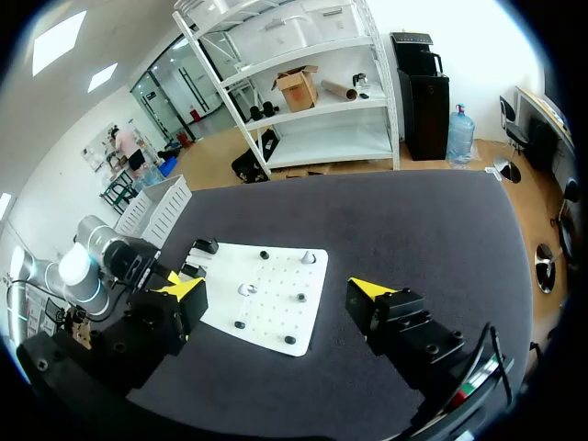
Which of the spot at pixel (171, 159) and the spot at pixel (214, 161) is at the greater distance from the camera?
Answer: spot at pixel (171, 159)
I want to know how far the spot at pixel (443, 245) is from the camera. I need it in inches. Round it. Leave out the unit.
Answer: 8
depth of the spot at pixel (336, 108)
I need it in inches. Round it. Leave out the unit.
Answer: 43
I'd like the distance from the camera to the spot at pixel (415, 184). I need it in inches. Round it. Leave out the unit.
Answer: 12
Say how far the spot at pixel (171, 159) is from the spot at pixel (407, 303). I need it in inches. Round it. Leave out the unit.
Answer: 169
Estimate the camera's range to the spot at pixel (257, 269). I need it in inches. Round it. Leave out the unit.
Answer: 12
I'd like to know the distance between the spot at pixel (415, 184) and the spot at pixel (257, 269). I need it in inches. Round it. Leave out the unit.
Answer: 13
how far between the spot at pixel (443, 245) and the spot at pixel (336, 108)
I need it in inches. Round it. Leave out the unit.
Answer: 45
